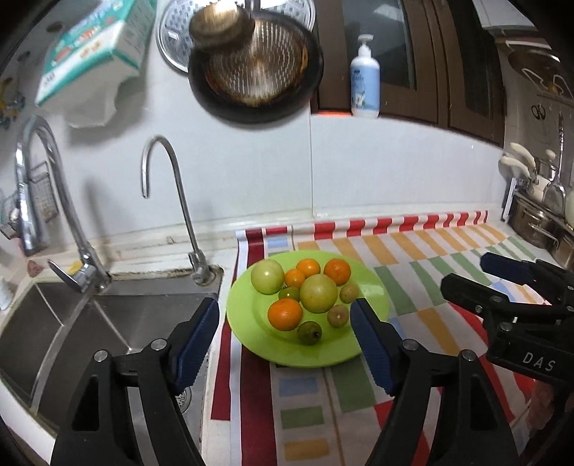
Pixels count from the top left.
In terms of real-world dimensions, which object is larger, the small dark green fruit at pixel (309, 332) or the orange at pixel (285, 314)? The orange.
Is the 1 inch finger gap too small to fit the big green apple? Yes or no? Yes.
